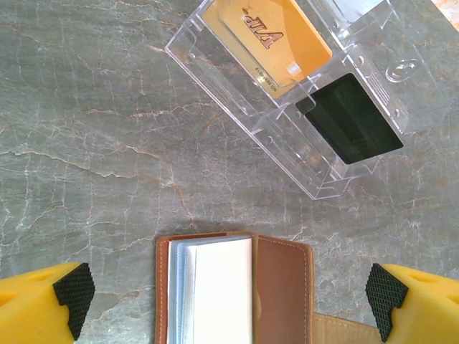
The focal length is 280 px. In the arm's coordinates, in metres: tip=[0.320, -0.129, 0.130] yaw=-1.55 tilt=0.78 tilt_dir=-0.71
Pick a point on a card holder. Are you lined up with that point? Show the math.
Card holder: at (285, 319)
Spot straight below the gripper: (136, 238)
Error right in the image ~ 0.086 m
Error up in the image ~ -0.056 m
Image right, in the arm's axes = (cos(yaw), sin(yaw)) = (cos(-1.55), sin(-1.55)) = (0.021, -1.000)
Image up, in the arm's axes = (-sin(yaw), cos(yaw)) = (1.000, 0.021)
Move = error right * image right + error up * image up = 0.086 * (0.021, -1.000) + (-0.056) * (1.000, 0.021) = (-0.054, -0.087) m
New position = tip + move = (0.320, -0.129) + (-0.054, -0.087) = (0.266, -0.216) m
Length of the move = sqrt((-0.054)**2 + (-0.087)**2) = 0.102 m
Lined up (within 0.02 m)? 0.102 >= 0.02, so no
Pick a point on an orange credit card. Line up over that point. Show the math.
Orange credit card: at (270, 35)
Spot straight below the gripper: (136, 238)
Error right in the image ~ 0.079 m
Error up in the image ~ 0.143 m
Image right, in the arm's axes = (cos(yaw), sin(yaw)) = (cos(-1.55), sin(-1.55)) = (0.021, -1.000)
Image up, in the arm's axes = (-sin(yaw), cos(yaw)) = (1.000, 0.021)
Move = error right * image right + error up * image up = 0.079 * (0.021, -1.000) + 0.143 * (1.000, 0.021) = (0.145, -0.076) m
New position = tip + move = (0.320, -0.129) + (0.145, -0.076) = (0.465, -0.205) m
Length of the move = sqrt(0.145**2 + (-0.076)**2) = 0.164 m
Lined up before the move (within 0.02 m)? 0.164 >= 0.02, so no
